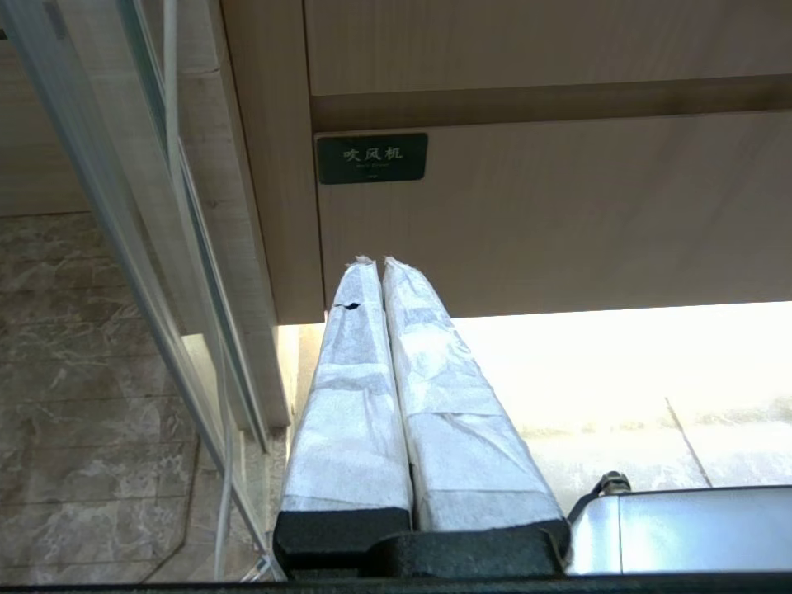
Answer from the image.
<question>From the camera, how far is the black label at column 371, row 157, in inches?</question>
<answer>about 19.1 in</answer>
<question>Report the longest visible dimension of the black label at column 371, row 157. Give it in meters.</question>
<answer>about 0.101 m</answer>
